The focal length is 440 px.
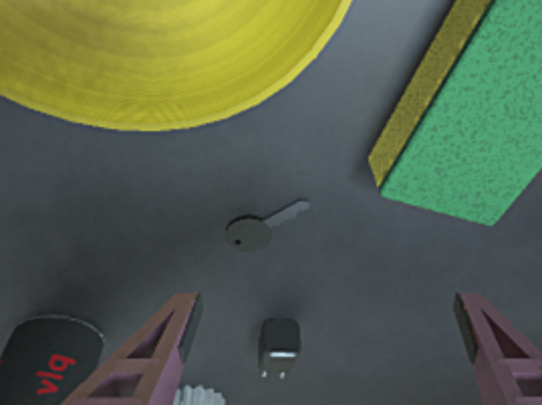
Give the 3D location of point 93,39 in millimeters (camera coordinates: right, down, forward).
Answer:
(-66, -63, 177)

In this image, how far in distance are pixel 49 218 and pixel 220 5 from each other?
14.8 cm

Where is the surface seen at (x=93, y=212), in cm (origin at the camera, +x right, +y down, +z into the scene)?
(-9.0, 0.5, 24.6)

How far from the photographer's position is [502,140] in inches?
7.16

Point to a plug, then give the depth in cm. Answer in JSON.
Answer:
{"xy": [279, 345], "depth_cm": 29.3}

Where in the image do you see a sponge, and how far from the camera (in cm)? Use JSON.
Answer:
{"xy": [496, 93], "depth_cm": 16.8}

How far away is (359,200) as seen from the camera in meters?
0.244

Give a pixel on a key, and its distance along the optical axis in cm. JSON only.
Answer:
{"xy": [258, 226], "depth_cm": 25.0}

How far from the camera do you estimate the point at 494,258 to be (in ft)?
0.915

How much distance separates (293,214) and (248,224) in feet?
0.083

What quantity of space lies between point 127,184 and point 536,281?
10.98 inches

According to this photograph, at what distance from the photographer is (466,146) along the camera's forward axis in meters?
0.184

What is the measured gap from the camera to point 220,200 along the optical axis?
0.242 metres

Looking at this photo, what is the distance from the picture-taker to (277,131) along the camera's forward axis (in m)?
0.215

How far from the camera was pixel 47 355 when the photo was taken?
0.273 metres

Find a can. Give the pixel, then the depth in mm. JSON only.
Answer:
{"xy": [15, 403], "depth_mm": 251}

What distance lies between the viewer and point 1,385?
0.260m
